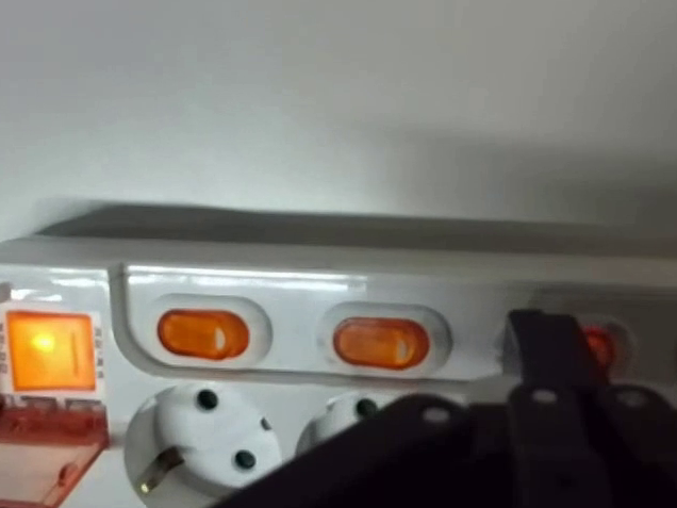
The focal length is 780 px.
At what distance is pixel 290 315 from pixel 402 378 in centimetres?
3.0

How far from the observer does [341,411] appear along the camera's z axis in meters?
0.192

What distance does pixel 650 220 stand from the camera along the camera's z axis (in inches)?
7.83

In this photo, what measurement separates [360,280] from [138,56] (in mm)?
90

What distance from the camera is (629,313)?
0.168 meters

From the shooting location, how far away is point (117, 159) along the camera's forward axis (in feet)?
0.728

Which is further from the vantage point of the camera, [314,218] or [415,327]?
[314,218]

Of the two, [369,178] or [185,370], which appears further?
[369,178]

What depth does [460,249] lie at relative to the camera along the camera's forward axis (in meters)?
0.210

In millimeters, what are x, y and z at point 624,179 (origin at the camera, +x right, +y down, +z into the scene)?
(74, -19, 198)

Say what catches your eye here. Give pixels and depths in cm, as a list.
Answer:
- main switch (51,350): 19.7 cm

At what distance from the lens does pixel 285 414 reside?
186 millimetres

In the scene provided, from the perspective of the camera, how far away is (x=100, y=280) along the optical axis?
0.619ft

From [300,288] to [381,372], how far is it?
0.027m

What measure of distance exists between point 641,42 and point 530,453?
0.423 feet

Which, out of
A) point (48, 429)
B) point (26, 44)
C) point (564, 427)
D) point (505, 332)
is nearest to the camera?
point (564, 427)

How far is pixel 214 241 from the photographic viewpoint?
0.222 m

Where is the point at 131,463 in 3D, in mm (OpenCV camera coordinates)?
(-51, 52, 197)
